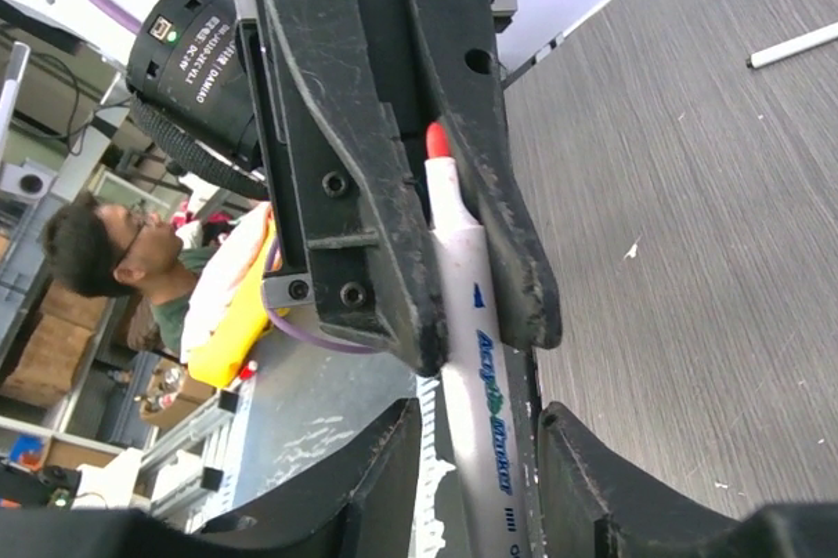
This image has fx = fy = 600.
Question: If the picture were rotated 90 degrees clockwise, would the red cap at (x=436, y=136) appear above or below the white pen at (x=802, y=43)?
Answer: above

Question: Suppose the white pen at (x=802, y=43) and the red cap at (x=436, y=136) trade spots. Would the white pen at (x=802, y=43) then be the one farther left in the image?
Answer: yes

